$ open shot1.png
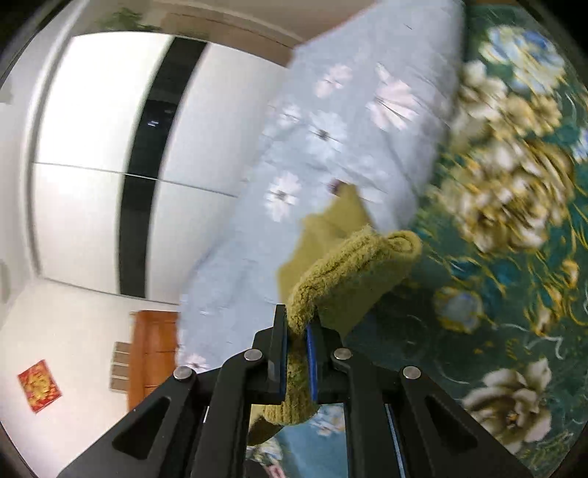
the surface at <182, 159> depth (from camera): 53.3 inches
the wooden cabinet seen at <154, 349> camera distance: 48.3 inches
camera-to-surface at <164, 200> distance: 57.1 inches
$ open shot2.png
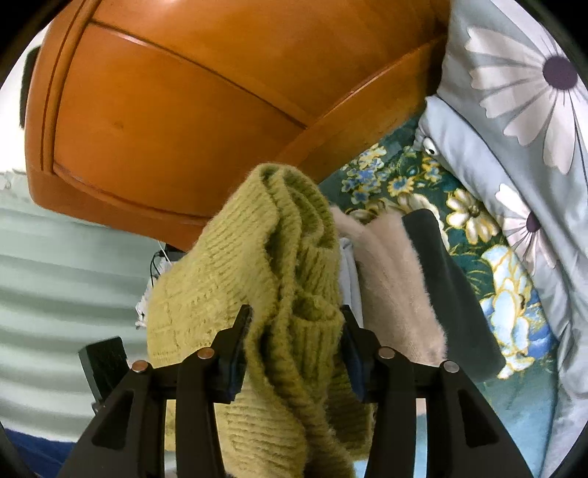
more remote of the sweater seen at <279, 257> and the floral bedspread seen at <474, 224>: the floral bedspread
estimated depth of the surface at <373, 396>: 2.4 inches
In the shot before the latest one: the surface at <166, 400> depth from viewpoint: 2.1 inches
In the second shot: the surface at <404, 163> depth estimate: 12.9 inches
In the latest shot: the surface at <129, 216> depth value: 14.5 inches
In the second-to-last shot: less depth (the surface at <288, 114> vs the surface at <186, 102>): the surface at <288, 114>
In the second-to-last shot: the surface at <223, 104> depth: 49.4 inches
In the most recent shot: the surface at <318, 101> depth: 10.5 inches
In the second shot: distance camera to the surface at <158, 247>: 30.1 inches
